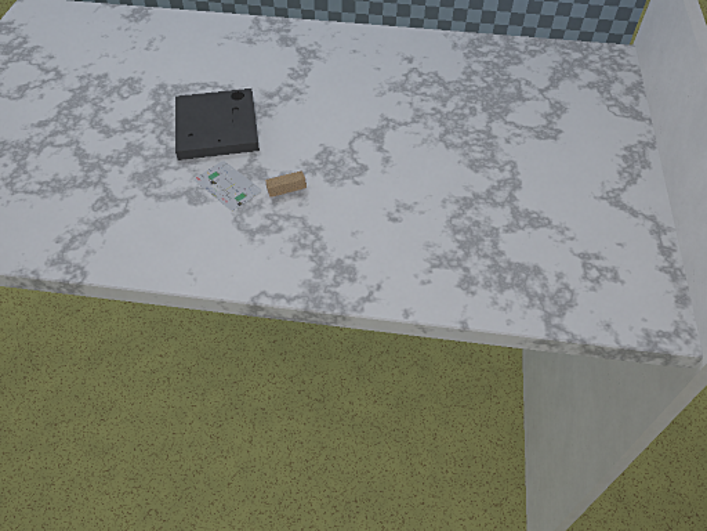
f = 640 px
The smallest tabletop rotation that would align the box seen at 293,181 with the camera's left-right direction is 20 degrees.
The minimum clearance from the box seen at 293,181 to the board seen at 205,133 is 7.8 centimetres.
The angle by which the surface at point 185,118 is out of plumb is 90 degrees.
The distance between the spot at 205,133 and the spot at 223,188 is 10.3 centimetres.
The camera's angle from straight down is 37 degrees.
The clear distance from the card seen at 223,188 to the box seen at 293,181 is 0.7 centimetres.
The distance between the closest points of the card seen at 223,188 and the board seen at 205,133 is 1.2 centimetres.
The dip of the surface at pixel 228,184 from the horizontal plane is 0 degrees.
